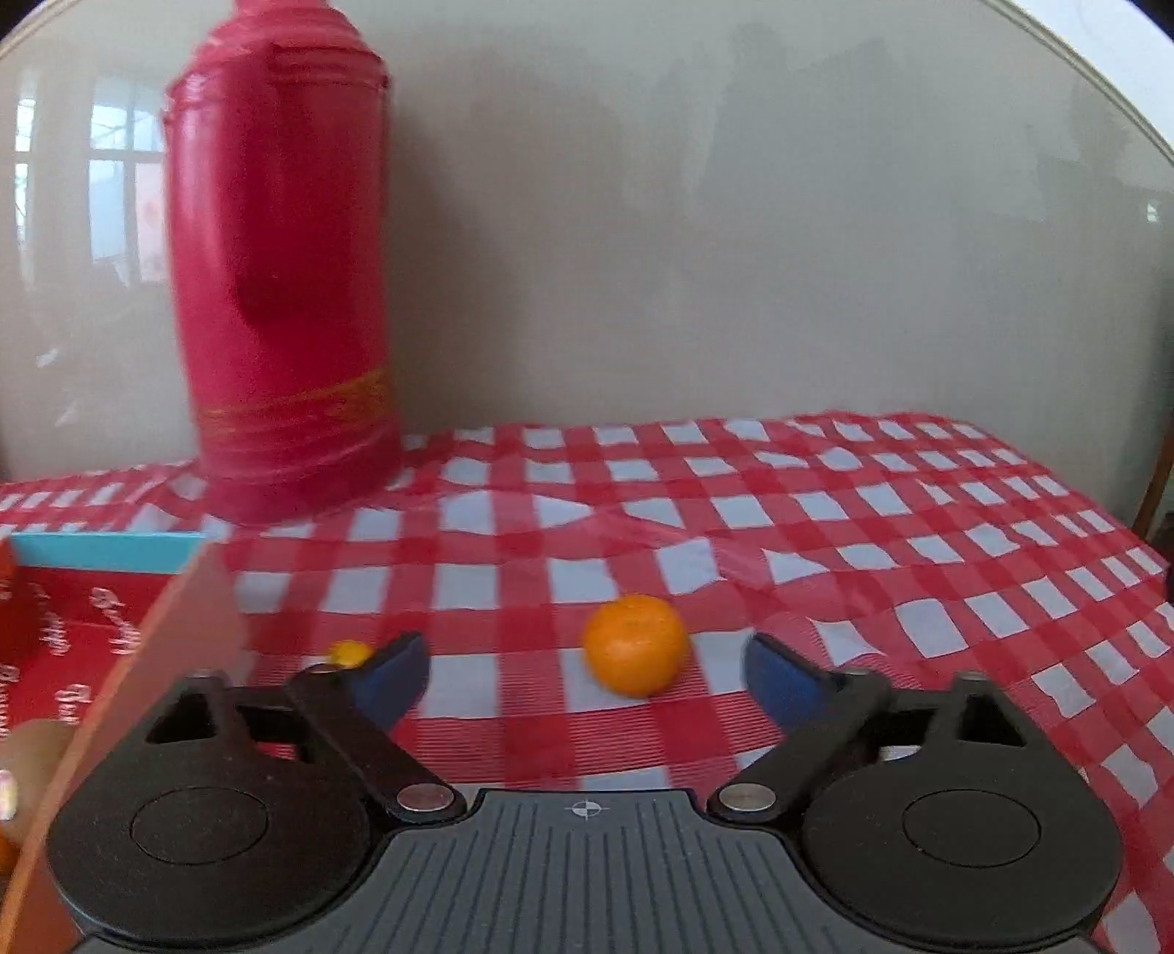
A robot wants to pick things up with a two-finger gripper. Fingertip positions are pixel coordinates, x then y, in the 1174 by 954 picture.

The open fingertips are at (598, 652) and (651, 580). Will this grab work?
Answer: No

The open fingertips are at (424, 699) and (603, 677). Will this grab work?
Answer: No

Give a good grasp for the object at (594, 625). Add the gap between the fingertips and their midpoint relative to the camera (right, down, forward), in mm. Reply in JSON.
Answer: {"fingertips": [[555, 659], [709, 673]], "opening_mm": 60, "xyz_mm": [18, 62, 205]}

